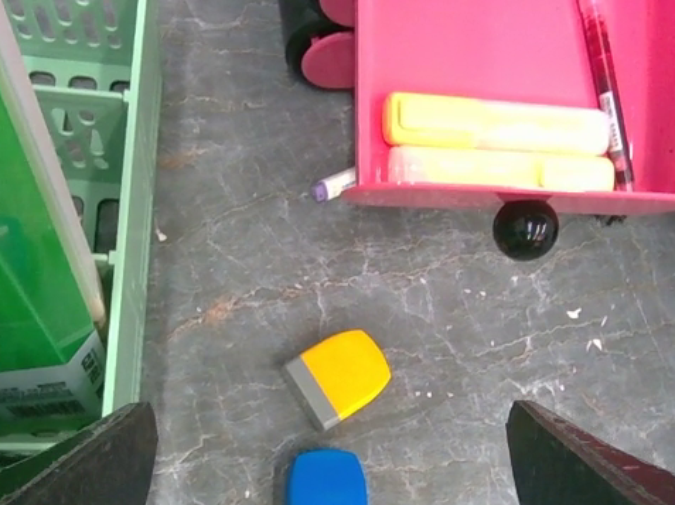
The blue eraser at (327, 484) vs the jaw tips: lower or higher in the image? lower
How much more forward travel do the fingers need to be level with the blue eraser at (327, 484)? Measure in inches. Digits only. 2.6
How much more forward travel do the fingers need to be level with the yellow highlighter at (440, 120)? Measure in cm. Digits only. 17.5
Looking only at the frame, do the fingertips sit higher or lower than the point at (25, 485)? higher
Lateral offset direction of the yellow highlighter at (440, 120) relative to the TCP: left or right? right
